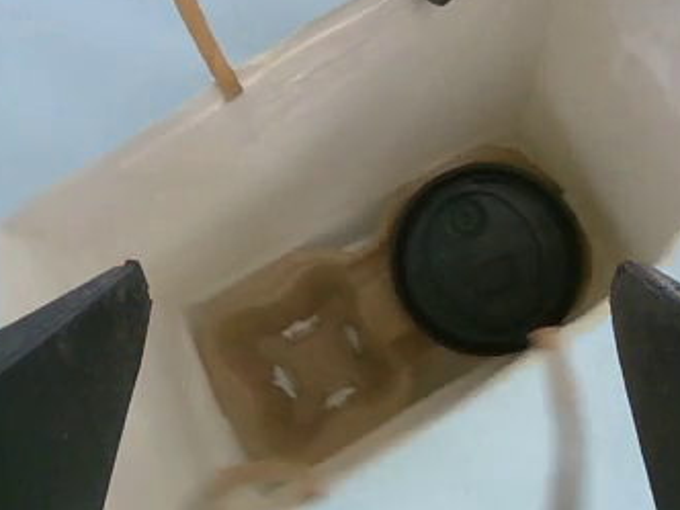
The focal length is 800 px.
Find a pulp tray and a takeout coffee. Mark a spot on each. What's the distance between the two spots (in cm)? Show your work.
Pulp tray: at (298, 351), depth ≈ 42.9 cm
Takeout coffee: at (488, 259), depth ≈ 36.3 cm
Gap in the image plane ≈ 10.9 cm
Depth gap = 42.9 - 36.3 = 6.6 cm
Total distance = √(gap in the image plane² + depth gap²) = √(10.9² + 6.6²) = 12.7 cm
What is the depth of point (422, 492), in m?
0.438
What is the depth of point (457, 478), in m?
0.438
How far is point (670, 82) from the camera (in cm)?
27.4
